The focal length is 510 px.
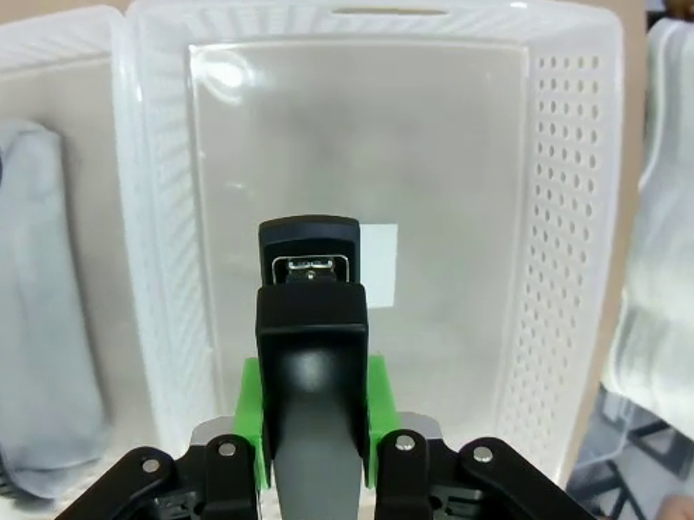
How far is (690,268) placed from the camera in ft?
1.009

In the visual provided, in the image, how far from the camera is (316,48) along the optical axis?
24.4 cm

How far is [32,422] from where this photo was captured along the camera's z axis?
0.247m

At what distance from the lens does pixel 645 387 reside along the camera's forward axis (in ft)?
1.177

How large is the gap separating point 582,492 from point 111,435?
1.754m

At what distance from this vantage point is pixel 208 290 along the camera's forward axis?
0.898ft

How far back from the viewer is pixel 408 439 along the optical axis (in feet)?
0.344

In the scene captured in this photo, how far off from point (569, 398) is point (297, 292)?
197 mm

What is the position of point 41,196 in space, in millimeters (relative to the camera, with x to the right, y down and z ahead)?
(-162, -33, 236)

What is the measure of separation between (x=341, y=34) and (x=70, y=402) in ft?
0.846

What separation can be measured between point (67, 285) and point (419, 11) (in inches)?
9.05

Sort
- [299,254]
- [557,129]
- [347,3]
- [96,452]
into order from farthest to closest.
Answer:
[96,452]
[557,129]
[347,3]
[299,254]

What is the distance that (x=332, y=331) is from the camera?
114 millimetres

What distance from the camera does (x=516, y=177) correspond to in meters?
0.281

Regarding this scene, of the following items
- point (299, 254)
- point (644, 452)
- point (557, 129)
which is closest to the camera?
point (299, 254)

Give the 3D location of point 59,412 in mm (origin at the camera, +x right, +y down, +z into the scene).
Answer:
(-169, 93, 260)

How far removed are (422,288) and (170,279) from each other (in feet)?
0.471

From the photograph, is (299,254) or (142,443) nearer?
(299,254)

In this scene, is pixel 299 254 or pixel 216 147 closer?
pixel 299 254

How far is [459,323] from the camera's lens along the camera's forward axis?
0.303 m

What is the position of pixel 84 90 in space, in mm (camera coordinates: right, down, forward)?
(-136, -89, 231)

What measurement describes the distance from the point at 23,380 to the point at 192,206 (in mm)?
145

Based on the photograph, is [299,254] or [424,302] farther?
[424,302]
